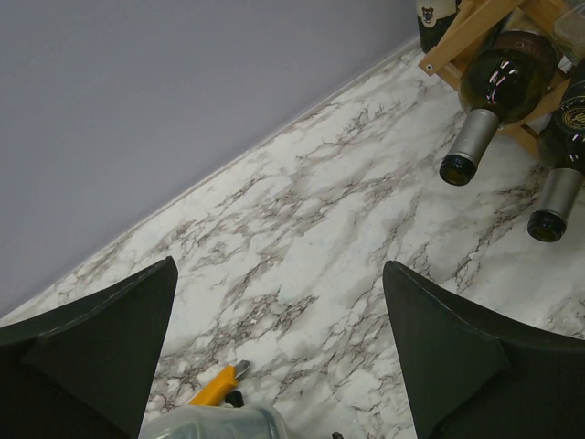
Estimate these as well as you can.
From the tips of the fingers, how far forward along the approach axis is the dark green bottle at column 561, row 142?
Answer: 203 mm
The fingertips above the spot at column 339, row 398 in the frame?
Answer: yes
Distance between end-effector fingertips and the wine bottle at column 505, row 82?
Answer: 293 mm
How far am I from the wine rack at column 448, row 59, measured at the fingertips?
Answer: 331 mm
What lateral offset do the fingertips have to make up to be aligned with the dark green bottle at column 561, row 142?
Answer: right by 268 mm
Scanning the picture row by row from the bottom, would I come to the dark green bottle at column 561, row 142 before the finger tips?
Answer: no
